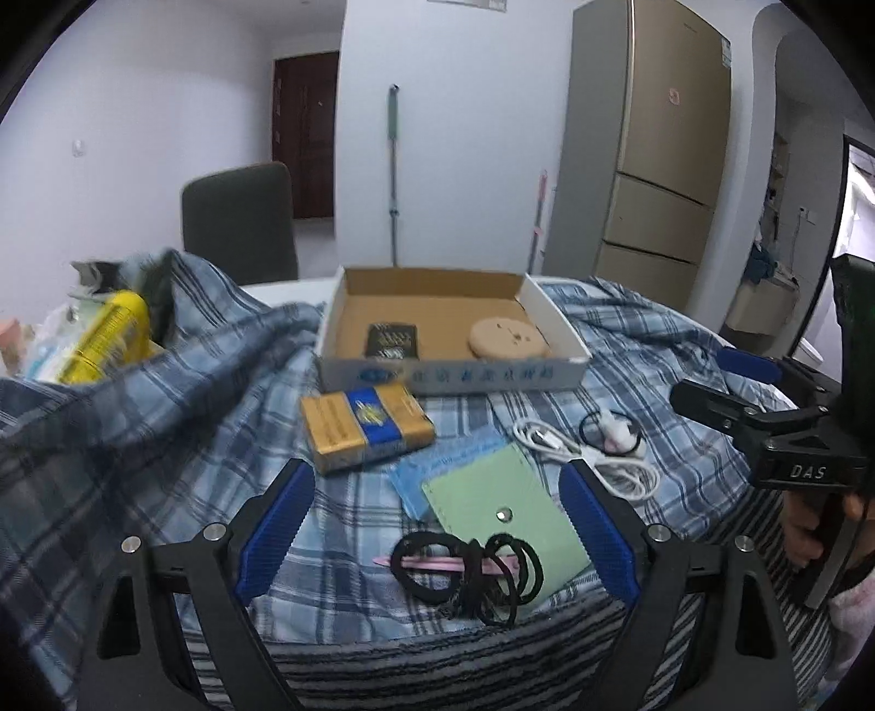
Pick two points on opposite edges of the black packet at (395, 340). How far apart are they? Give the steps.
Actual size ~ 4.8 cm
Edges: (367, 339), (418, 342)
Size in pixels = sqrt((418 - 367)**2 + (342 - 339)**2) = 51 px
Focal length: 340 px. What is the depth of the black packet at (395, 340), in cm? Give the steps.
Depth = focal length * actual size / size in pixels = 340 * 4.8 / 51 = 32.0 cm
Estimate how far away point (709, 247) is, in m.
1.114
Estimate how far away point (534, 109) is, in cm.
106.0
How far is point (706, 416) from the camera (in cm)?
12.5
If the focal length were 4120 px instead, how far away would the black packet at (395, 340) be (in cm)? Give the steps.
Depth = focal length * actual size / size in pixels = 4120 * 4.8 / 51 = 387.8 cm
